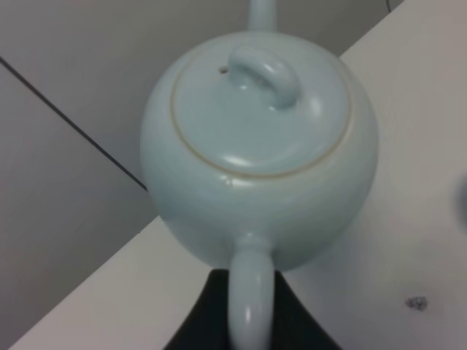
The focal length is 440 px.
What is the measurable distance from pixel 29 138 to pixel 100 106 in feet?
0.231

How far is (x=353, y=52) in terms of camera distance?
1.305ft

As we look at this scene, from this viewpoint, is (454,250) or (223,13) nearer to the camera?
(454,250)

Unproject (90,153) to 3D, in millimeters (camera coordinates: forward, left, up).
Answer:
(456, 147, 21)

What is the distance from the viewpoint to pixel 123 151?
479 millimetres

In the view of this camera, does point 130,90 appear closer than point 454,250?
No

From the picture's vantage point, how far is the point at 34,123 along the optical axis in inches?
15.92

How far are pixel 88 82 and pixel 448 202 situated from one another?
1.033 feet

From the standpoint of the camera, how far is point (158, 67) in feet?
1.467

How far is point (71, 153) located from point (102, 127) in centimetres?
4.1

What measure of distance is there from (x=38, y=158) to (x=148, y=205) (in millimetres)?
154

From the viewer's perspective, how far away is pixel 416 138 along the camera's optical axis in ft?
1.116

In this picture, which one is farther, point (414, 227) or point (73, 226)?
point (73, 226)

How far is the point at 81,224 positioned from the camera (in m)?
0.511

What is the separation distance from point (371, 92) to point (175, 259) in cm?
22.0

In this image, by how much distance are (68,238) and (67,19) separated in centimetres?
25.5

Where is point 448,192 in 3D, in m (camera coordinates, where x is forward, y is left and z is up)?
(0.312, -0.150, -0.013)

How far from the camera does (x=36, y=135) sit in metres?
0.414

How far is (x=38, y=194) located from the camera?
0.457 m

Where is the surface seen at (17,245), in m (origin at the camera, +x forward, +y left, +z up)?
(0.487, 0.235, -0.077)

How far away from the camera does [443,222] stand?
1.000 feet
